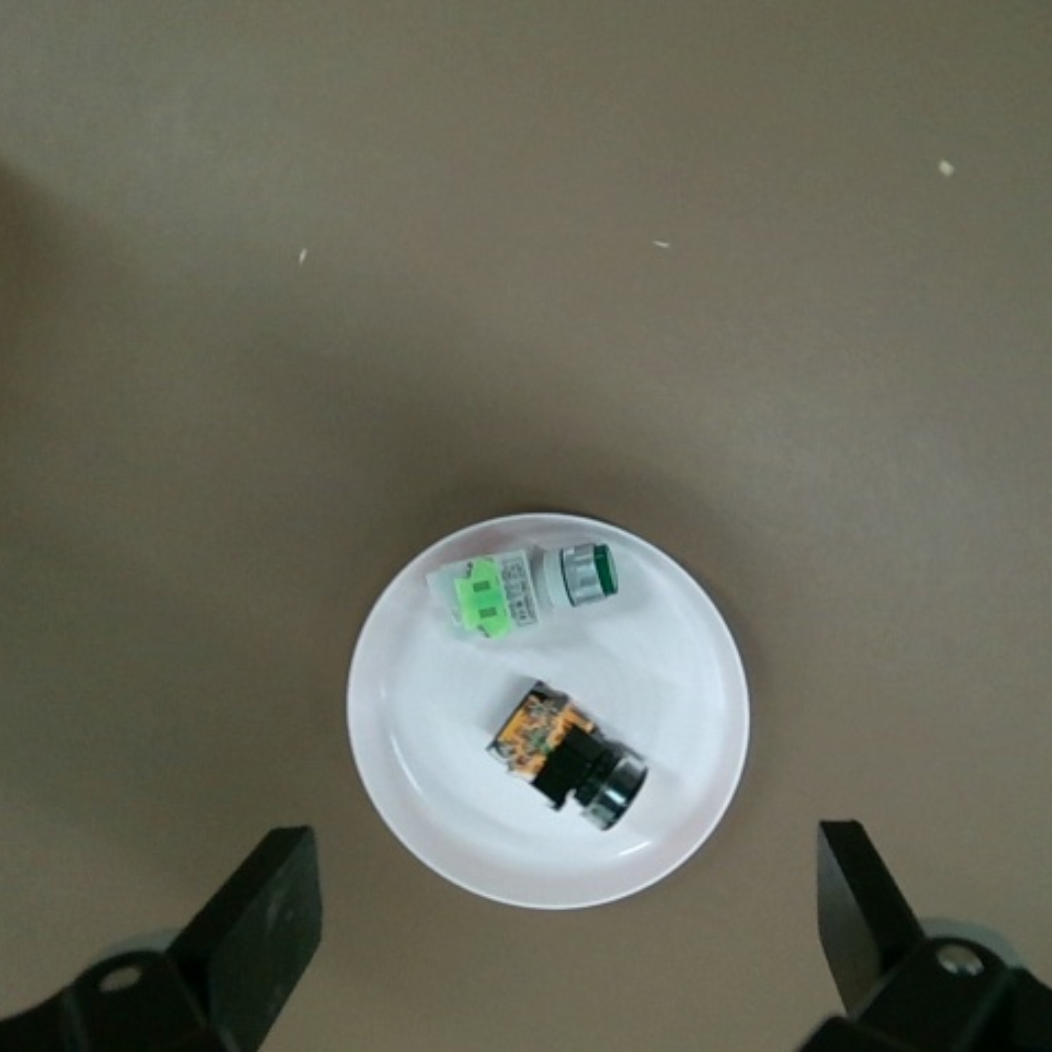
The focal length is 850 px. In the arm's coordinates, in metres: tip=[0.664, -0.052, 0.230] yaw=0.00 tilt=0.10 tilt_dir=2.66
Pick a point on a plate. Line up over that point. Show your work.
Plate: at (645, 658)
Where the gripper would land: (638, 623)
Error right in the image ≈ 0.003 m
Error up in the image ≈ -0.017 m
Image right, in the arm's axes = (cos(yaw), sin(yaw)) = (cos(0.00), sin(0.00)) = (1.000, 0.000)
Image up, in the arm's axes = (-sin(yaw), cos(yaw)) = (0.000, 1.000)
Move = error right × image right + error up × image up = 0.003 × (1.000, 0.000) + (-0.017) × (0.000, 1.000) = (0.003, -0.017) m
Target = tip + move = (0.664, -0.052) + (0.003, -0.017) = (0.667, -0.069) m
Distance to move = √(0.003² + (-0.017)²) = 0.017 m
Already lined up (within 0.02 m)? 0.017 < 0.02, so yes
